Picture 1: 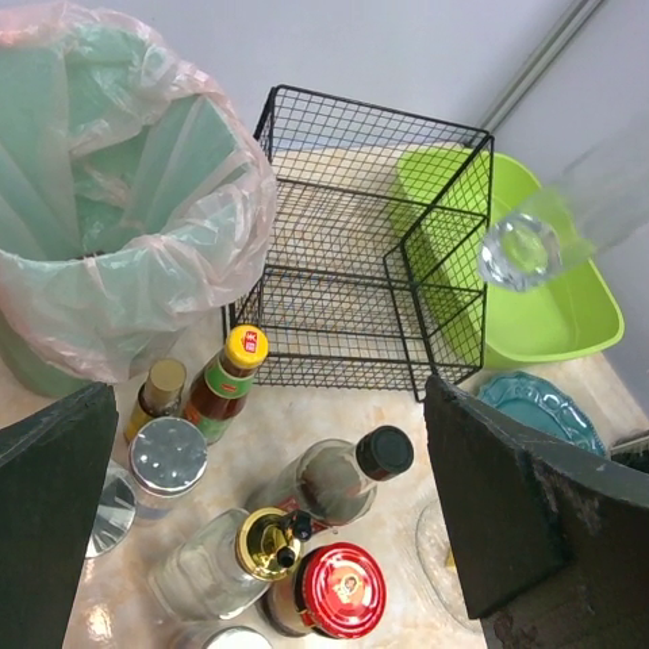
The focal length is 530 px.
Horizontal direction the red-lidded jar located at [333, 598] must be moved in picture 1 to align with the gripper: left.
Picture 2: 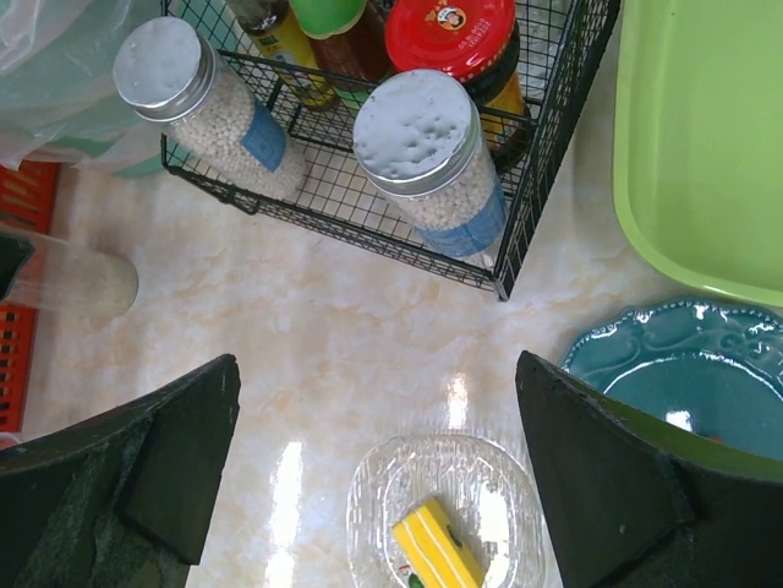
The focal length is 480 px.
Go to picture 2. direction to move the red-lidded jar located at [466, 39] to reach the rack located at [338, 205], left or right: left
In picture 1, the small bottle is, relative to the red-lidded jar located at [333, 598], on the left.
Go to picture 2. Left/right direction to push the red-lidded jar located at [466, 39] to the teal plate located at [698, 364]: right.
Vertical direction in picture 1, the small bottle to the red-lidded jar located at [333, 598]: down.
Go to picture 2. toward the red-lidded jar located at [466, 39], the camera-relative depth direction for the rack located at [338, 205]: closer
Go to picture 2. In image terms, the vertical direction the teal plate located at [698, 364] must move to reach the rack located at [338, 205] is up.
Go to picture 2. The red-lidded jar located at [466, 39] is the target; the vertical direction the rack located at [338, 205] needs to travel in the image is up.
